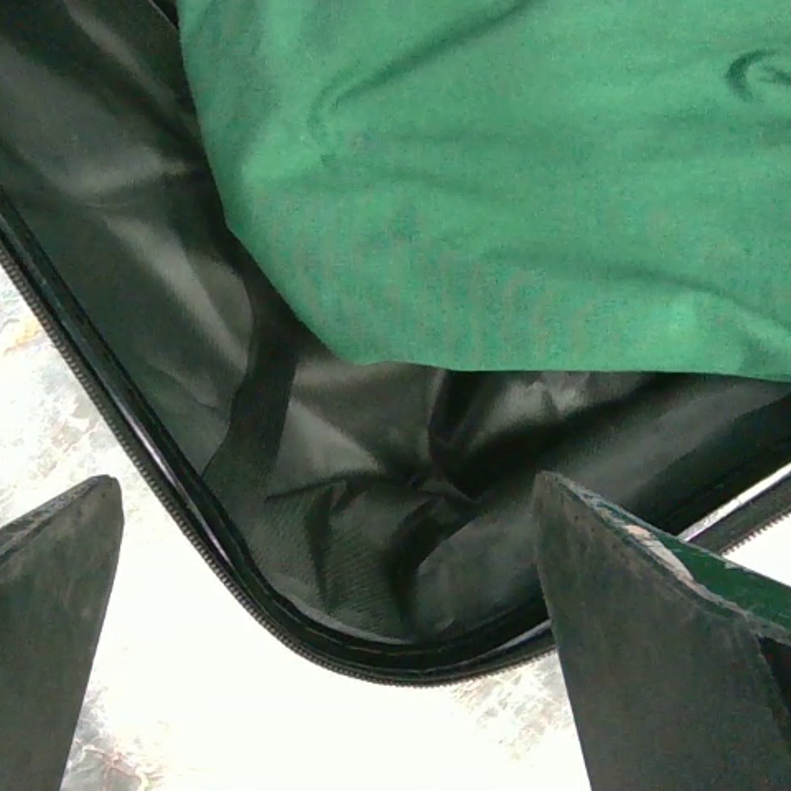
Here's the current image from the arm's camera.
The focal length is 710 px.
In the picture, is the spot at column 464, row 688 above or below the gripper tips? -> In the picture, the spot at column 464, row 688 is below the gripper tips.
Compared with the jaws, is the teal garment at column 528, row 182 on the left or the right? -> The side of the gripper that the teal garment at column 528, row 182 is on is the right.
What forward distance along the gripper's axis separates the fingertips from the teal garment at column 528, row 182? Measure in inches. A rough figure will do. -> Depth-wise, along the approach, the teal garment at column 528, row 182 lies in front of the fingers by 5 inches.
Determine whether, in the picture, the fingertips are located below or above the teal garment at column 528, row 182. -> In the picture, the fingertips are below the teal garment at column 528, row 182.
